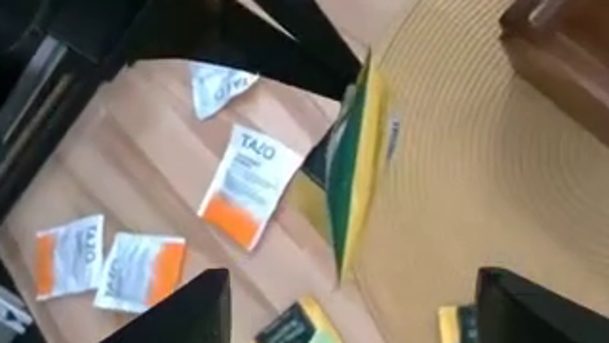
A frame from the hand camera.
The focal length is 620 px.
1. If something struck the brown tray near (608, 35) on its right as seen in the photo, would the brown tray near (608, 35) move toward the edge or the middle of the frame?
The middle.
2. Suppose the brown tray near (608, 35) gets flicked horizontally so it crosses the whole picture before leaving. Does it go left or right?
Left.
